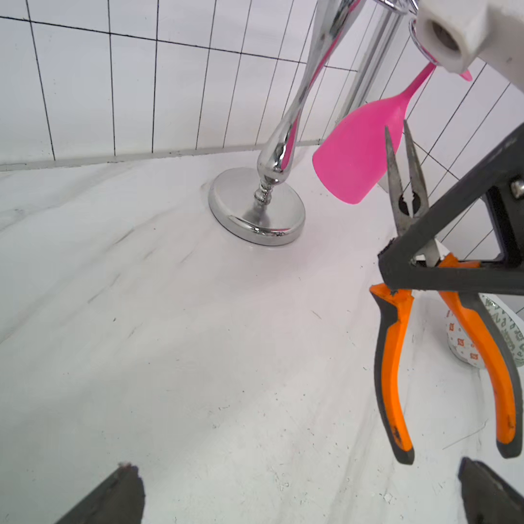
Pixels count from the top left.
Gripper needs to face the orange-and-black handle at (394, 301). What's the shift across and up/down, in inches?
Adjust 1.8 in right and 0.7 in up.

If the hand keeps moving straight where it points, how far until the fingertips are level with the orange-and-black handle at (394, 301), in inches?
Something like 2.7 in.

